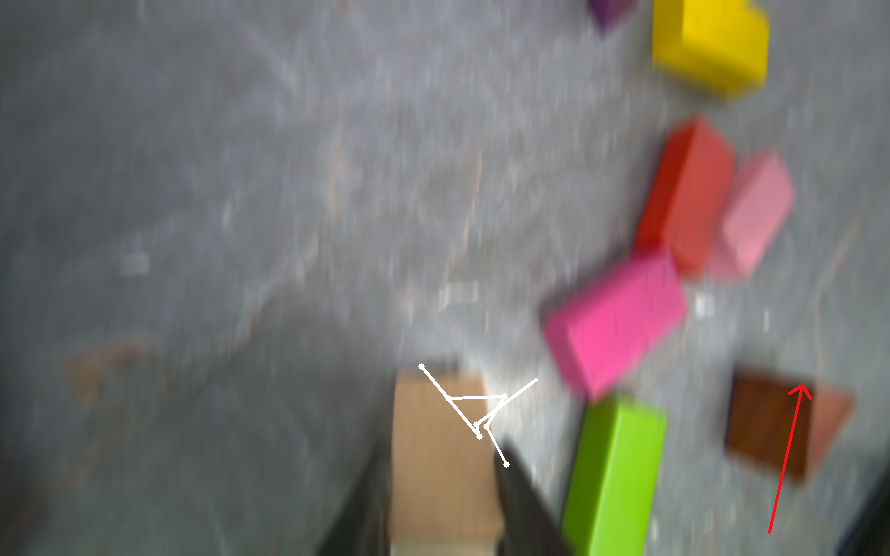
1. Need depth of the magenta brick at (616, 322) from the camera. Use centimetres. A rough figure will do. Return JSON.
{"result_cm": 12}
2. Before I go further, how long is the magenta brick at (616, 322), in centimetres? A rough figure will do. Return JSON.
{"result_cm": 6}
